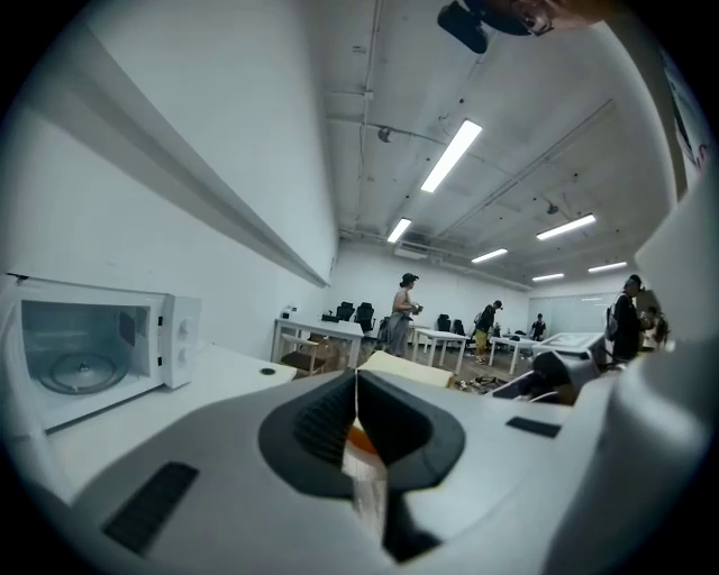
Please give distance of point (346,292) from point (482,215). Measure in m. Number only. 4.022
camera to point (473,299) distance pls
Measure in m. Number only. 5.173
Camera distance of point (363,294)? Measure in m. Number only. 5.010
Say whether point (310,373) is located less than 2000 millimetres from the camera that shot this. yes
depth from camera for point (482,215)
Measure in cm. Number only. 308.6
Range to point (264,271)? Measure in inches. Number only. 54.5
